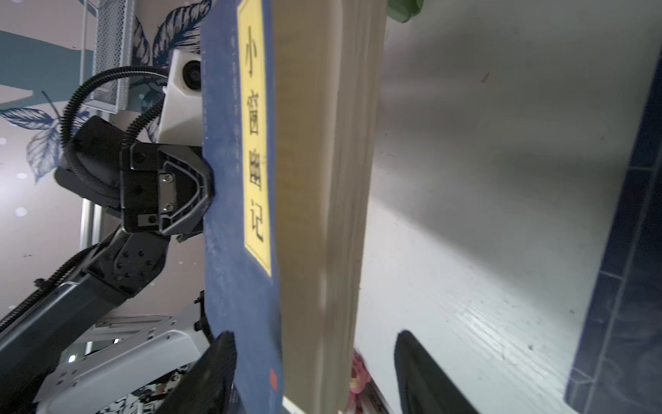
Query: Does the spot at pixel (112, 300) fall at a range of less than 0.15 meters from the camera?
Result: No
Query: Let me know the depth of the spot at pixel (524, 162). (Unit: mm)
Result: 179 millimeters
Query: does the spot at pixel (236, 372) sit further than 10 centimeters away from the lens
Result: Yes
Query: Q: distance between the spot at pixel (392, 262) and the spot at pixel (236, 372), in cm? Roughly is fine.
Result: 18 centimeters
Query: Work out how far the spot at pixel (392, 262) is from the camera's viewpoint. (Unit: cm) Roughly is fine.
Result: 27 centimeters
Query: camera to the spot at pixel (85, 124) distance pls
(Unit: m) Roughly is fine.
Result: 0.22 meters
